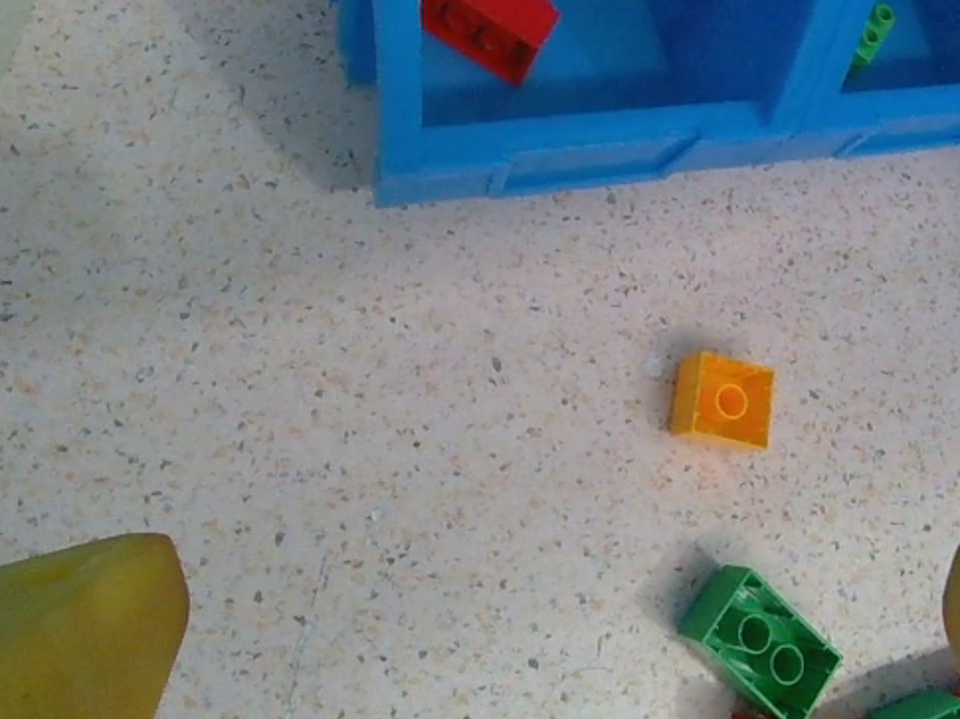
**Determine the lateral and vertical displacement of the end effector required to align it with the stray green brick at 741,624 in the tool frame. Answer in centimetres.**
6.3 centimetres to the right, then 15.0 centimetres down

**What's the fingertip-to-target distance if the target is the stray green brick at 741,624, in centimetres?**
20.2 centimetres

